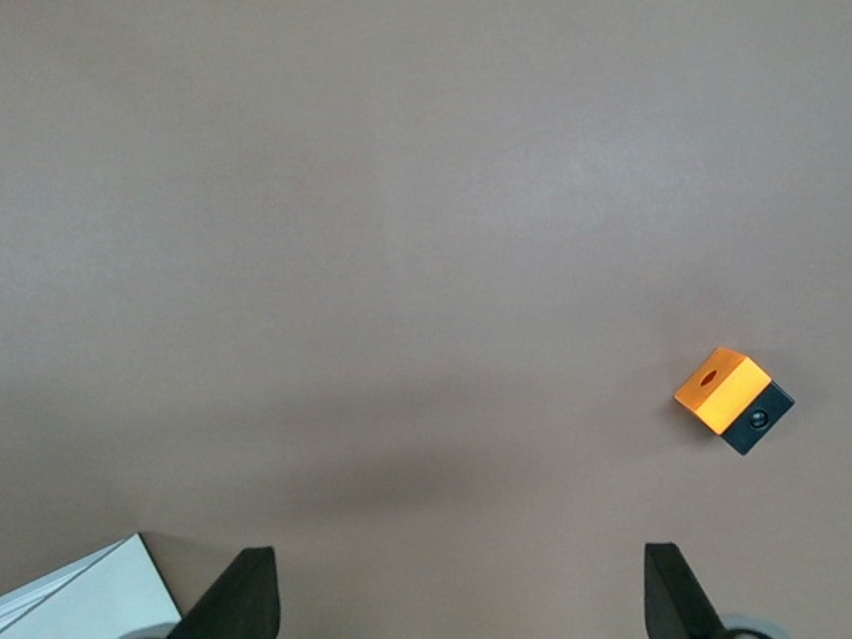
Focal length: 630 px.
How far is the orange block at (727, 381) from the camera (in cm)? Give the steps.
Actual span ≈ 7.3 cm
Opposite edges: (696, 415), (750, 358)
Apparent span = √((750 - 696)² + (415 - 358)²) = 79 px
Distance = focal length · actual span / apparent span = 630 · 7.3 / 79 = 58.2 cm
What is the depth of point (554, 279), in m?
0.64
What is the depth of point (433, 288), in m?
0.64
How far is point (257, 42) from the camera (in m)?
0.61
